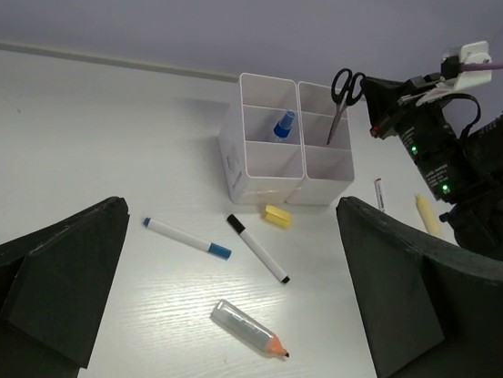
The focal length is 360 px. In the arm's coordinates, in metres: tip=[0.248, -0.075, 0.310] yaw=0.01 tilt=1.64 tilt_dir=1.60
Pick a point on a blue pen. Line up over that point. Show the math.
Blue pen: pixel (156, 227)
Where the gripper would land: (142, 372)
Offset right in the image ≈ -0.014 m (measured in the arm's xy plane; from this camera angle, the point appears right of the landing spot)
Offset up in the image ≈ 0.164 m
Image right, in the arm's axes = (cos(yaw), sin(yaw)) = (cos(0.01), sin(0.01)) = (1.000, 0.010)
Image up, in the arm's axes = (-sin(yaw), cos(yaw)) = (-0.010, 1.000)
Move = offset right × image right + offset up × image up = -0.014 × (1.000, 0.010) + 0.164 × (-0.010, 1.000) = (-0.016, 0.164) m
New position = tip + move = (0.248, -0.075) + (-0.016, 0.164) = (0.232, 0.089) m
Length of the move = √((-0.016)² + 0.164²) = 0.165 m
Lined up already (within 0.02 m)? 0.165 ≥ 0.02, so no
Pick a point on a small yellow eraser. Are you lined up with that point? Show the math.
Small yellow eraser: pixel (274, 214)
Where the gripper would land: (142, 372)
Offset right in the image ≈ 0.150 m
Offset up in the image ≈ 0.217 m
Image right, in the arm's axes = (cos(yaw), sin(yaw)) = (cos(0.01), sin(0.01)) = (1.000, 0.010)
Image up, in the arm's axes = (-sin(yaw), cos(yaw)) = (-0.010, 1.000)
Move = offset right × image right + offset up × image up = 0.150 × (1.000, 0.010) + 0.217 × (-0.010, 1.000) = (0.148, 0.218) m
New position = tip + move = (0.248, -0.075) + (0.148, 0.218) = (0.396, 0.143) m
Length of the move = √(0.148² + 0.218²) = 0.263 m
Lined up (within 0.02 m)? 0.263 ≥ 0.02, so no
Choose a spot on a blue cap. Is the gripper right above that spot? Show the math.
Blue cap: pixel (282, 129)
Where the gripper would land: (142, 372)
Offset right in the image ≈ 0.131 m
Offset up in the image ≈ 0.301 m
Image right, in the arm's axes = (cos(yaw), sin(yaw)) = (cos(0.01), sin(0.01)) = (1.000, 0.010)
Image up, in the arm's axes = (-sin(yaw), cos(yaw)) = (-0.010, 1.000)
Move = offset right × image right + offset up × image up = 0.131 × (1.000, 0.010) + 0.301 × (-0.010, 1.000) = (0.128, 0.302) m
New position = tip + move = (0.248, -0.075) + (0.128, 0.302) = (0.376, 0.227) m
Length of the move = √(0.128² + 0.302²) = 0.328 m
Lined up (within 0.02 m)? 0.328 ≥ 0.02, so no
